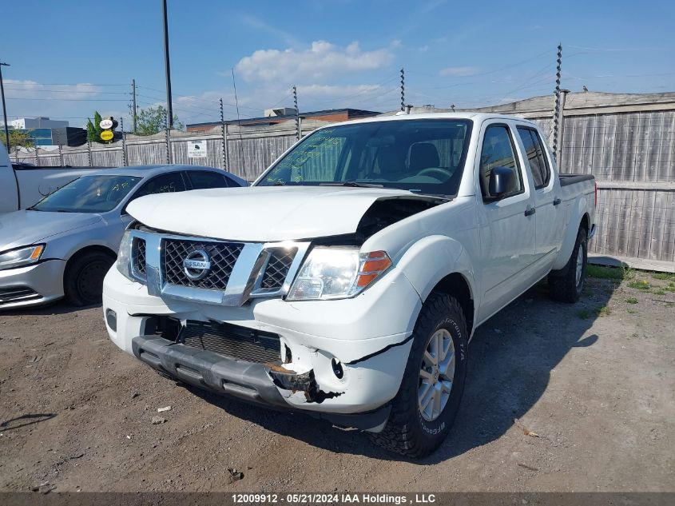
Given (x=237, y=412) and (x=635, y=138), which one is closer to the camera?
(x=237, y=412)

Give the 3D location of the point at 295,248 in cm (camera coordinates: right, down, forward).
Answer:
(-20, -2, 263)

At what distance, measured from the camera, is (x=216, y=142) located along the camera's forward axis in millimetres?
13625

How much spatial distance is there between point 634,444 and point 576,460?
1.48 ft

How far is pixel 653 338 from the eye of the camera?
5008mm

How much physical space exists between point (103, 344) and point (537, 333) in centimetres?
394

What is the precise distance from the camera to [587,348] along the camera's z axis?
15.7ft

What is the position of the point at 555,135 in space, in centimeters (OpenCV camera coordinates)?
(347, -187, 870)

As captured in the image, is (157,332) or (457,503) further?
(157,332)

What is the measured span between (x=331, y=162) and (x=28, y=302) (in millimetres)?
3700

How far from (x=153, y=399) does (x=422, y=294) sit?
217 centimetres

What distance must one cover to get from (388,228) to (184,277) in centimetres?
110

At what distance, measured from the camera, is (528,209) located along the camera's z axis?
171 inches

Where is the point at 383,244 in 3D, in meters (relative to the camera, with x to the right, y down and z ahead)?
(0.22, -0.04, 2.62)

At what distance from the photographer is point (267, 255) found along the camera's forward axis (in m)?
2.64

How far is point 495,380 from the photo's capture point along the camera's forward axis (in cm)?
409

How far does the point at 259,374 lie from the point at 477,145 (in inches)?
88.2

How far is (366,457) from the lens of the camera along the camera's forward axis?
121 inches

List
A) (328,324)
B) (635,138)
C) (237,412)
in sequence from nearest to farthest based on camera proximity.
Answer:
(328,324) < (237,412) < (635,138)

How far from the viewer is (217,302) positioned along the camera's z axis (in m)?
2.66

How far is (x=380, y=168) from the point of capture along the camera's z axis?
4.05m

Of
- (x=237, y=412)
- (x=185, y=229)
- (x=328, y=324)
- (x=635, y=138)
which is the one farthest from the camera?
(x=635, y=138)

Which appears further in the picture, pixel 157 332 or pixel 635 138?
pixel 635 138
